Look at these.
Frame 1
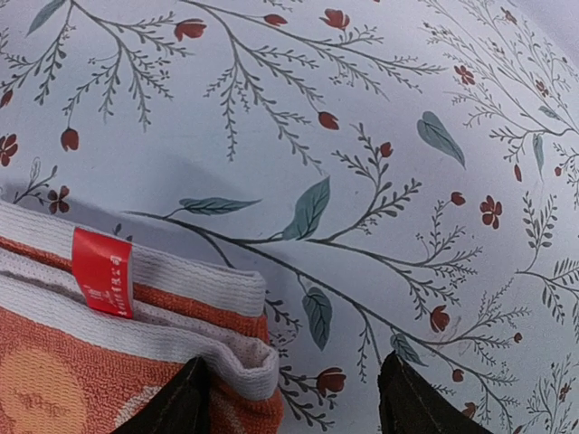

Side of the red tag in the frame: left.
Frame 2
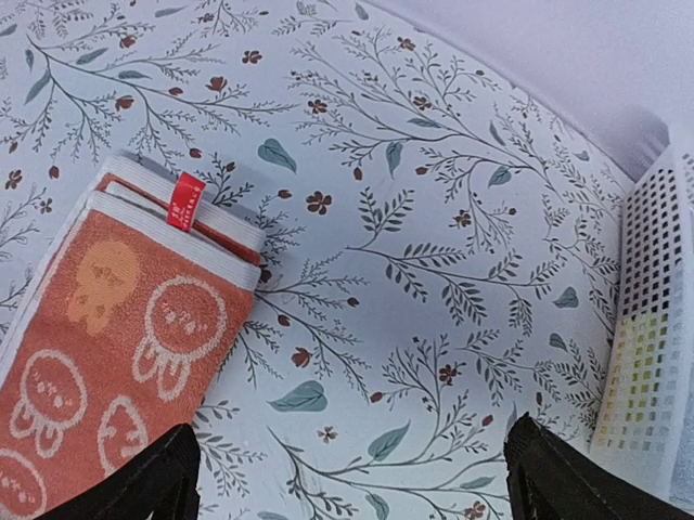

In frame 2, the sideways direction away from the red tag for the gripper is right.
